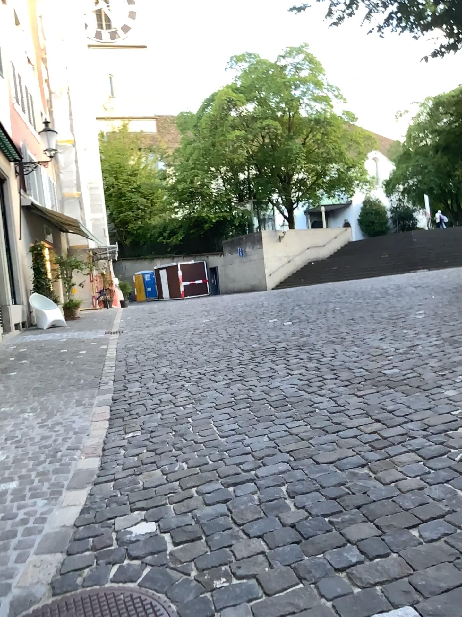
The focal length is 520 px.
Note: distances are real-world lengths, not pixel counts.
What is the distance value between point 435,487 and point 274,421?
4.69ft

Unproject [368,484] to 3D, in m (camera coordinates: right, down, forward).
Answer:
(0.70, 0.92, 2.61)

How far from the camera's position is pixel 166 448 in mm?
3539

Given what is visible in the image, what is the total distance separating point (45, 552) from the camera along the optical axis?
242 centimetres

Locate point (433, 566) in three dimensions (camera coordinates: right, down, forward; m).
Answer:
(0.77, 1.00, 1.94)

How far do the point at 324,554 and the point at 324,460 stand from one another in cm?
90

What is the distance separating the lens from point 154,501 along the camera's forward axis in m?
2.77

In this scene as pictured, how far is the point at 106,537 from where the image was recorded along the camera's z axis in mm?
2482

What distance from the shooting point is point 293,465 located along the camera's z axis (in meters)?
2.95

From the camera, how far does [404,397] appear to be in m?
3.86

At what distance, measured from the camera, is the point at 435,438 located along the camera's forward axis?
304 centimetres

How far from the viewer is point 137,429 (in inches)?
160

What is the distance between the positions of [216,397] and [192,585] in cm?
264

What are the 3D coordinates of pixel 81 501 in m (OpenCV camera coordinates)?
(-0.83, 1.12, 2.89)

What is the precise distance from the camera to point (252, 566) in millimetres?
2082
